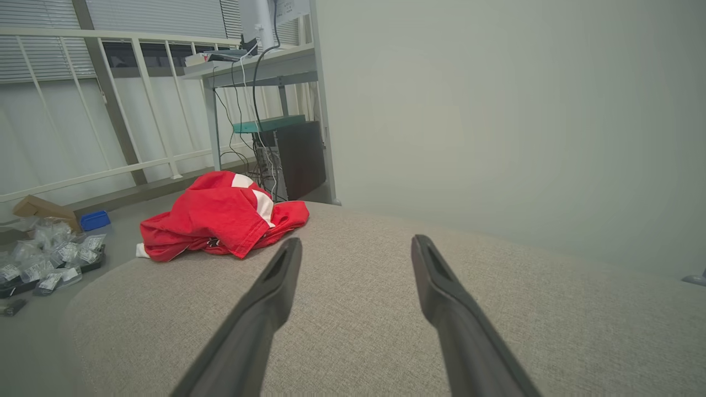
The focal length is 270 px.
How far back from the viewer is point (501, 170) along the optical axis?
64.0 centimetres

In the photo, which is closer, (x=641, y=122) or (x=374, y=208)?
(x=641, y=122)

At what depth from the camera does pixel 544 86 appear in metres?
0.54

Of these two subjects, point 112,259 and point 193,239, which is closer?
point 193,239

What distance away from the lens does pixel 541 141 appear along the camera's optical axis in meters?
0.57

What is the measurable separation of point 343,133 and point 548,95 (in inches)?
21.47

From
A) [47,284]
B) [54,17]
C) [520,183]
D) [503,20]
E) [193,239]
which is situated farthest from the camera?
[54,17]

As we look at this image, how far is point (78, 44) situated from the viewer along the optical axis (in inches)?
62.92

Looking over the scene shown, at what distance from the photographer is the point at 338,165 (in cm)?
94.9

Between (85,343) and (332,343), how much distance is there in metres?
0.30

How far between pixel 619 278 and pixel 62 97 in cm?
266.5

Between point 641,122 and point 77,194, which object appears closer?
point 641,122

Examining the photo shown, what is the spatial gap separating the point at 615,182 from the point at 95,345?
34.17 inches

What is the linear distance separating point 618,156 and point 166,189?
258.1 cm

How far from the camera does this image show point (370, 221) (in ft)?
1.70

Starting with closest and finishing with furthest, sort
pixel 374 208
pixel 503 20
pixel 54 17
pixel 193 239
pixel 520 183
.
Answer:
pixel 193 239 < pixel 503 20 < pixel 520 183 < pixel 374 208 < pixel 54 17

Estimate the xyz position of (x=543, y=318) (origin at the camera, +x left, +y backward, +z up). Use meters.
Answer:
(-0.182, -0.259, -0.094)

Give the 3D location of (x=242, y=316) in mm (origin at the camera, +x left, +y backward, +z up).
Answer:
(29, -71, -25)

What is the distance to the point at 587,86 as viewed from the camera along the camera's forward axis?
49.6 cm

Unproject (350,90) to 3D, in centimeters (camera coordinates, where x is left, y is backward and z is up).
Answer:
(0.9, -80.5, 38.4)

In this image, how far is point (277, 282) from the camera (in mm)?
83

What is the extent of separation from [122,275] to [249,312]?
1.635 feet

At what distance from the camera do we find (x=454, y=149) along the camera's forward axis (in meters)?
0.69
